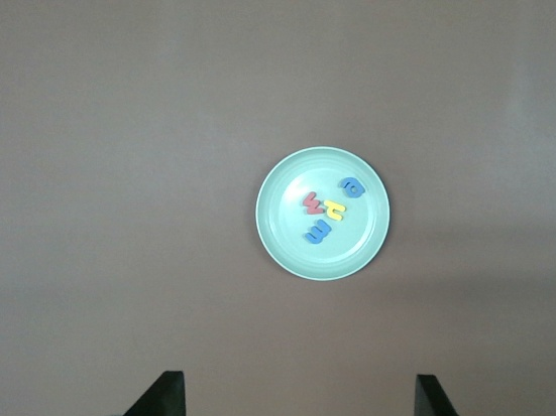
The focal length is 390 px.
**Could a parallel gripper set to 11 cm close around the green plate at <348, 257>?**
No.

